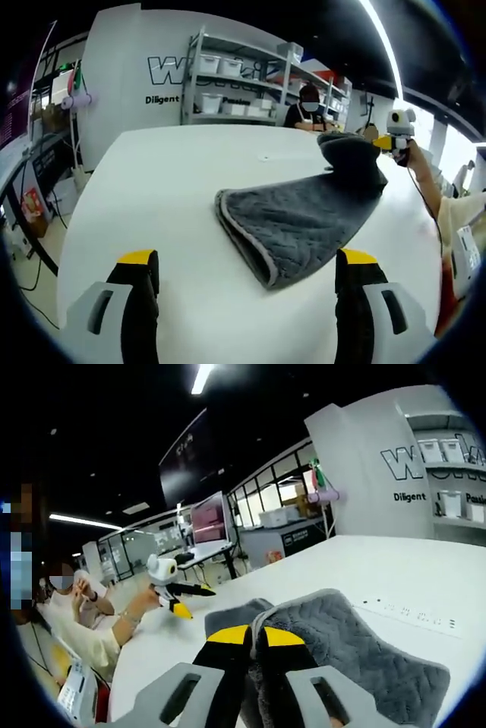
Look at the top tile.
[request] Less than 40 cm between the lens and the dark grey quilted towel at (x=304, y=217)? Answer yes or no.
[reply] yes
[request] How far do you reckon the surface at (x=296, y=93) is from the surface at (x=124, y=81)? In centimetres, please. Just the number.
[reply] 297.4
[request] what depth is the mask at (x=307, y=109) at
In centimetres, please. Just the number.
[reply] 154.2
[request] Could you check which is nearer to the camera, the surface at (x=317, y=146) or the white table at (x=166, y=182)?
[reply] white table at (x=166, y=182)
[request] quick check: the surface at (x=213, y=268) or the surface at (x=175, y=218) closer to cam?
[reply] surface at (x=213, y=268)
[request] Does the surface at (x=124, y=81) or the surface at (x=296, y=93) sit farther from the camera?
[reply] surface at (x=296, y=93)
[request] What depth would a depth sensor at the camera report for the surface at (x=170, y=150)? In centimetres, please. Just the number.
[reply] 44.2
[request] Please report the distance between the lens and the surface at (x=371, y=252). In centimetres, please. Just the number.
[reply] 17.4
